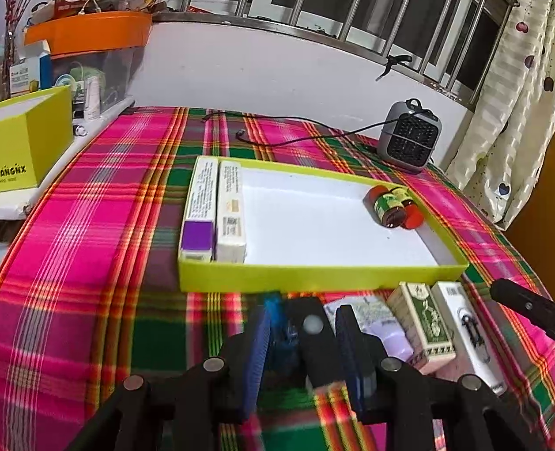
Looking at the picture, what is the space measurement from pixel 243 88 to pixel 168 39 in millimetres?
246

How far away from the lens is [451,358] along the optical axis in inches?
5.86

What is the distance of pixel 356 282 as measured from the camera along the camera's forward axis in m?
0.211

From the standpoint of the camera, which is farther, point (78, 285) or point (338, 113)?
point (338, 113)

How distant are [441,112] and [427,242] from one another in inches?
27.75

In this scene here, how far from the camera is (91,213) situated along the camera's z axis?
0.738 ft

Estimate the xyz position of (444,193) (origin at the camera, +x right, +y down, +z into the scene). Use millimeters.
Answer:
(340, -70, 478)

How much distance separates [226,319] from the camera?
7.04 inches

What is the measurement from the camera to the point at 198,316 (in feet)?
0.578

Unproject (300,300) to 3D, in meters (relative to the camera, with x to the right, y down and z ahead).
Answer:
(0.016, 0.051, 0.179)

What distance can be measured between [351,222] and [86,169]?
335 mm

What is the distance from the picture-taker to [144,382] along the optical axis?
2.71 inches

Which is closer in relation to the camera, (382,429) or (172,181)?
(382,429)

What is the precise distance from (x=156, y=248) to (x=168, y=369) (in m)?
0.105

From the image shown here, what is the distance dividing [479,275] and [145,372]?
385 mm

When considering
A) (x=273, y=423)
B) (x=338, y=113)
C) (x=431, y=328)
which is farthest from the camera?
(x=338, y=113)

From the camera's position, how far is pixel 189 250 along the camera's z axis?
0.169 metres

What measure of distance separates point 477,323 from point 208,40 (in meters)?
0.746

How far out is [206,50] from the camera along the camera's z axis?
56.3cm

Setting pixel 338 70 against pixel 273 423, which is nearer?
pixel 273 423

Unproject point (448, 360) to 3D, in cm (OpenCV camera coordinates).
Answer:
(12.3, 9.8, 15.0)

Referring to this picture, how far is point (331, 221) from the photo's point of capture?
0.954 feet

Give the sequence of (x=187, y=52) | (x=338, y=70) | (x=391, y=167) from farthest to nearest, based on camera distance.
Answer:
(x=338, y=70) > (x=187, y=52) > (x=391, y=167)
